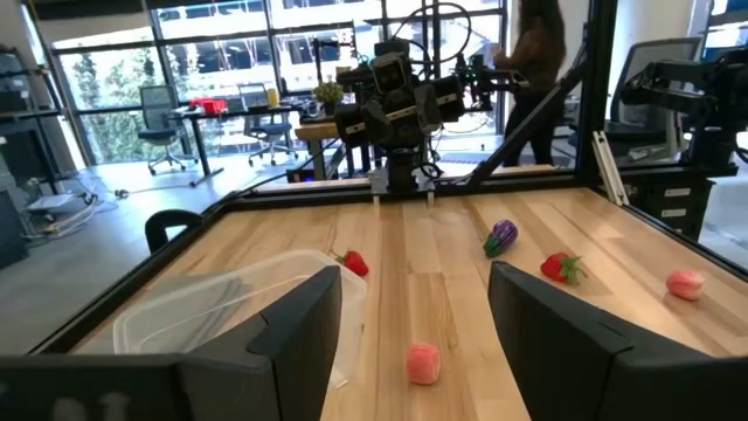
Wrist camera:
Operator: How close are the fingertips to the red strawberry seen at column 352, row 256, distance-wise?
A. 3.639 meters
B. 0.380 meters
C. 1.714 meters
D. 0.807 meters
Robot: B
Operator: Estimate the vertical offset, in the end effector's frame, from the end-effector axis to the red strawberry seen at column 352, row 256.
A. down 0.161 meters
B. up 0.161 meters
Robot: A
